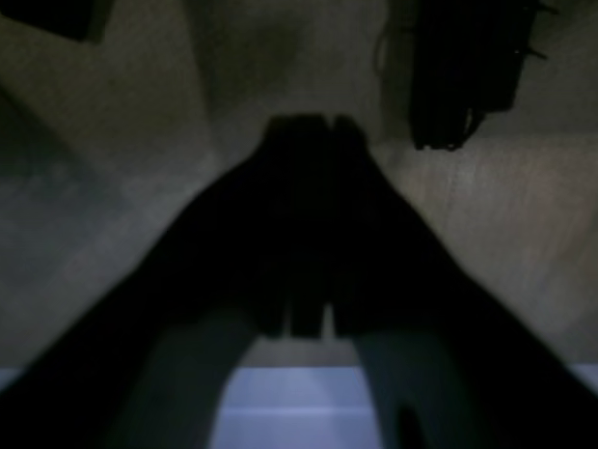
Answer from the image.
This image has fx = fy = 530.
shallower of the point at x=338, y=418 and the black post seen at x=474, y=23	The black post seen at x=474, y=23
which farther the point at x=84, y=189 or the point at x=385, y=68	The point at x=84, y=189
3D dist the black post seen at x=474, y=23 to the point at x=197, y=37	33.3cm
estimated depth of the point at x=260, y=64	66.7cm
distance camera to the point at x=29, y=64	67.5cm
